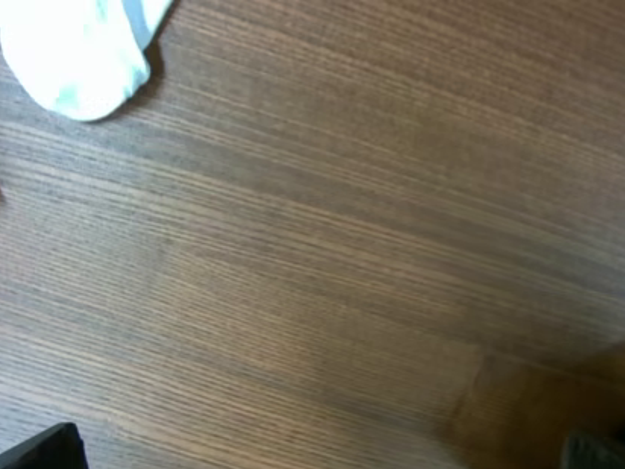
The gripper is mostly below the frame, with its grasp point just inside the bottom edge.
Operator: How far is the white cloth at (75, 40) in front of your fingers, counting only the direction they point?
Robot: That'd be 0.146m.
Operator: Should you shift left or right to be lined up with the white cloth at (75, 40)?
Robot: Looks like left.
